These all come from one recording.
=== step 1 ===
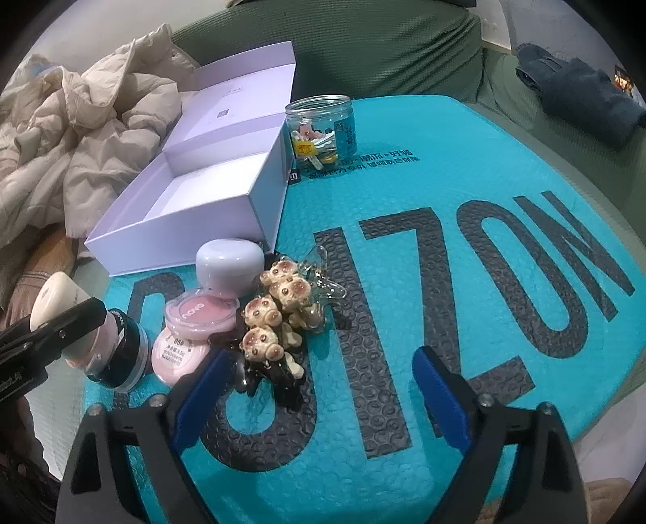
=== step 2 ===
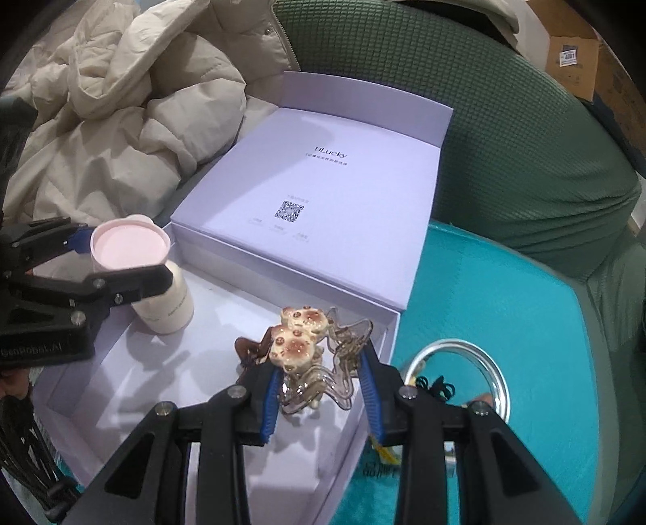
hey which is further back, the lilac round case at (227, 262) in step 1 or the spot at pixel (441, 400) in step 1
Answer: The lilac round case at (227, 262) in step 1.
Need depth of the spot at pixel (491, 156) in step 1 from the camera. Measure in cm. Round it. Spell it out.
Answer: Twenty-five centimetres.
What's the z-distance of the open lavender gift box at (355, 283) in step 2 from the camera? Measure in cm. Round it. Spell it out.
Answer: Seventeen centimetres.
